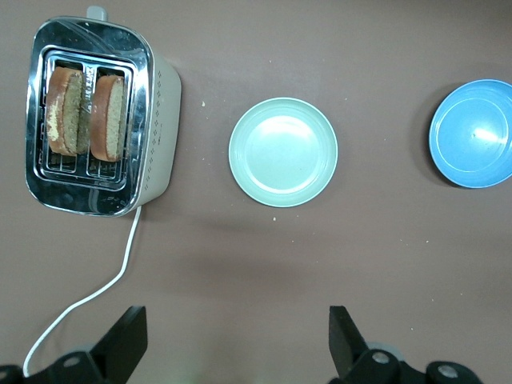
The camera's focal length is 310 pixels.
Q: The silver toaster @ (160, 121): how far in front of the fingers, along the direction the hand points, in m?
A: 0.301
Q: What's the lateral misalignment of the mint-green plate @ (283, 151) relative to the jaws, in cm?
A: 5.6 right
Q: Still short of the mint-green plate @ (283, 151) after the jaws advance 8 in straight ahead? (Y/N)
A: Y
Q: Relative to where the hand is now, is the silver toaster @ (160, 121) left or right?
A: left
